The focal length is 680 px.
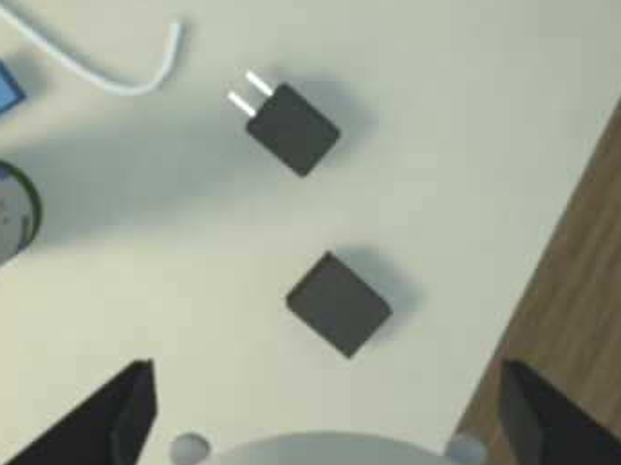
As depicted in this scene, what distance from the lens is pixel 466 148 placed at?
0.35 metres

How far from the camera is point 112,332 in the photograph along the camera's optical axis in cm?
35.6

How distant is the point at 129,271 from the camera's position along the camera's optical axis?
13.80 inches

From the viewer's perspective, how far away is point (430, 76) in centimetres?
34.3

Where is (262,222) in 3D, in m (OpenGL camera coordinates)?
(-0.024, 0.005, -0.351)

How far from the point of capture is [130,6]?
325mm

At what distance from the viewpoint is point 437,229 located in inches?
14.15

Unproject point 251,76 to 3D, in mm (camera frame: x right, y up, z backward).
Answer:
(-27, 74, -322)

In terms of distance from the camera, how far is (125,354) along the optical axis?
359 mm

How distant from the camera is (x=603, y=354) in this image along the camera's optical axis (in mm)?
1079

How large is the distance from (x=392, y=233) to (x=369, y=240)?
0.51 inches
